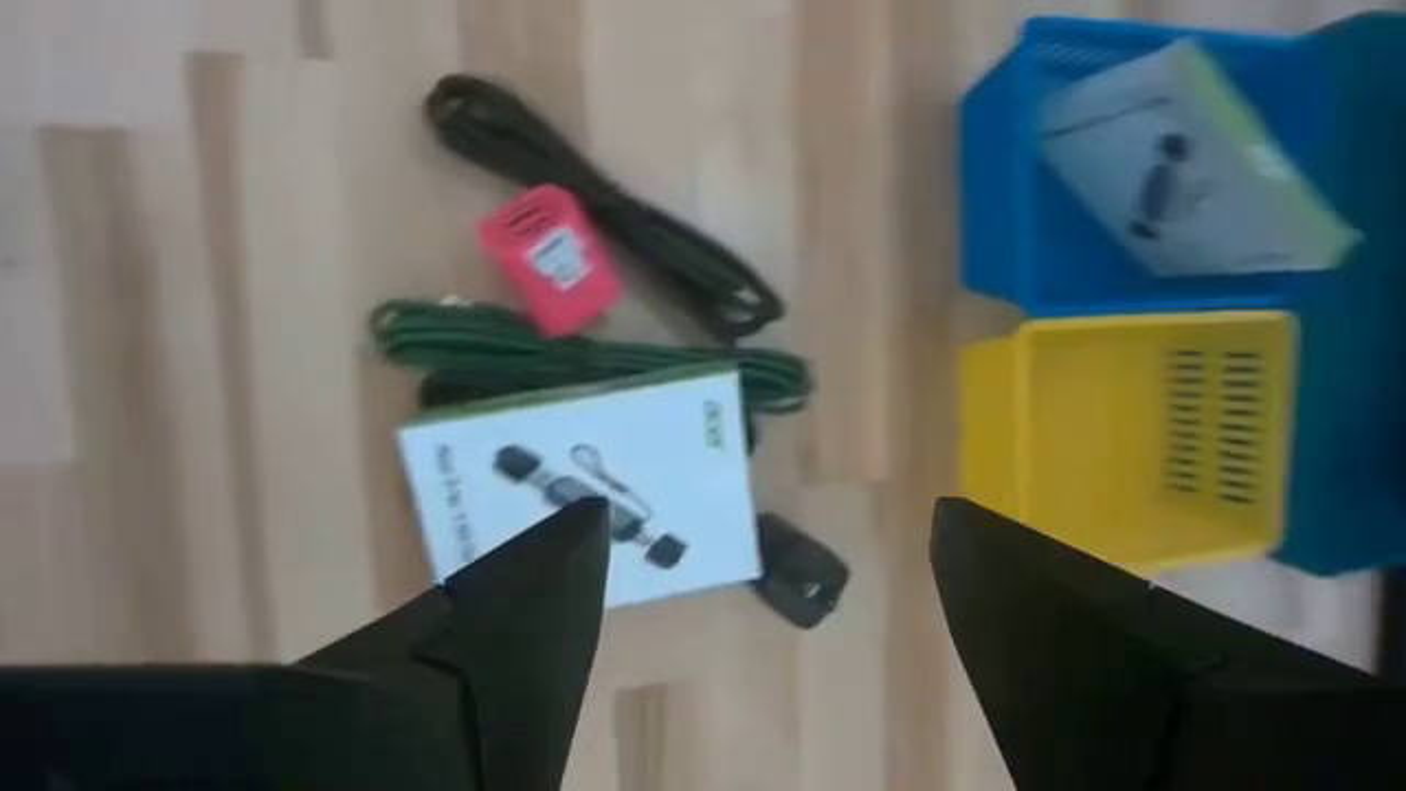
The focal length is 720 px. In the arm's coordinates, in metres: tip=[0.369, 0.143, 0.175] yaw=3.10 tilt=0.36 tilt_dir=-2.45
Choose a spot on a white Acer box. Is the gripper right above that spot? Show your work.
White Acer box: pixel (631, 440)
Spot straight below the gripper: (624, 406)
Gap right in the picture ≈ 0.002 m
Gap up in the picture ≈ -0.012 m
Picture right, in the arm's axes = (cos(yaw), sin(yaw)) = (cos(3.10), sin(3.10)) = (-0.999, 0.042)
Picture up, in the arm's axes = (-sin(yaw), cos(yaw)) = (-0.042, -0.999)
Move = gap right * picture right + gap up * picture up = 0.002 * (-0.999, 0.042) + (-0.012) * (-0.042, -0.999) = (-0.001, 0.012) m
New position = tip + move = (0.369, 0.143) + (-0.001, 0.012) = (0.368, 0.155) m
Length of the move = sqrt((-0.001)^2 + 0.012^2) = 0.012 m
Lined up (within 0.02 m)? 0.012 < 0.02, so yes
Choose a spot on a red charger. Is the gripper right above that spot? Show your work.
Red charger: pixel (539, 240)
Spot straight below the gripper: (624, 406)
Gap right in the picture ≈ -0.027 m
Gap up in the picture ≈ 0.056 m
Picture right, in the arm's axes = (cos(yaw), sin(yaw)) = (cos(3.10), sin(3.10)) = (-0.999, 0.042)
Picture up, in the arm's axes = (-sin(yaw), cos(yaw)) = (-0.042, -0.999)
Move = gap right * picture right + gap up * picture up = -0.027 * (-0.999, 0.042) + 0.056 * (-0.042, -0.999) = (0.025, -0.057) m
New position = tip + move = (0.369, 0.143) + (0.025, -0.057) = (0.394, 0.086) m
Length of the move = sqrt(0.025^2 + (-0.057)^2) = 0.062 m
Lined up (within 0.02 m)? 0.062 >= 0.02, so no
